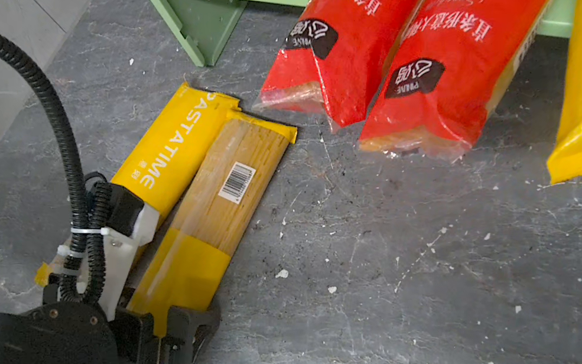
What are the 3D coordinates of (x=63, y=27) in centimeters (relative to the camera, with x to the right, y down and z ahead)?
(-36.4, -22.6, 71.1)

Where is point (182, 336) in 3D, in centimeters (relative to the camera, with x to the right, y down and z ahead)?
(-8.3, 11.3, 30.3)

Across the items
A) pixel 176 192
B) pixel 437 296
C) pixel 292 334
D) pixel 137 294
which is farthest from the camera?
pixel 176 192

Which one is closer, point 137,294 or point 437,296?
point 437,296

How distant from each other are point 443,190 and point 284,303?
17.8 cm

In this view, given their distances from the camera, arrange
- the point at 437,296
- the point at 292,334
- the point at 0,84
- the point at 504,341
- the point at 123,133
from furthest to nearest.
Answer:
the point at 0,84, the point at 123,133, the point at 292,334, the point at 437,296, the point at 504,341

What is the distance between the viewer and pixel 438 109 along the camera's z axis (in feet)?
0.709

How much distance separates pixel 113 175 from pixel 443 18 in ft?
1.359

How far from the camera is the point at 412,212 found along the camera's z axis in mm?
362

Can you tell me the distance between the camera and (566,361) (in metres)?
0.272

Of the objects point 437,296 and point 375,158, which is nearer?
point 437,296

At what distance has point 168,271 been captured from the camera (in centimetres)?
38.7

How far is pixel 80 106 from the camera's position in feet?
1.906

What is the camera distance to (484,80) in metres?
0.229

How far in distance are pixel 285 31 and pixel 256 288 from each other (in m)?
0.301

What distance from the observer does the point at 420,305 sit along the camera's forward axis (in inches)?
12.74

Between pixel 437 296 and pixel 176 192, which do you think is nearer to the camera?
pixel 437 296

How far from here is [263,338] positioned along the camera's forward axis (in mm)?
355

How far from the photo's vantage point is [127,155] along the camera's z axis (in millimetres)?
515

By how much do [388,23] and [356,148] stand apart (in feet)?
0.527

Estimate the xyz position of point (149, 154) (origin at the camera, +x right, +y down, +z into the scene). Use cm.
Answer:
(-15.4, -2.5, 46.0)

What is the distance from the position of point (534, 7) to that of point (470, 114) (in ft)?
0.240

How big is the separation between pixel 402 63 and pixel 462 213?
0.162m
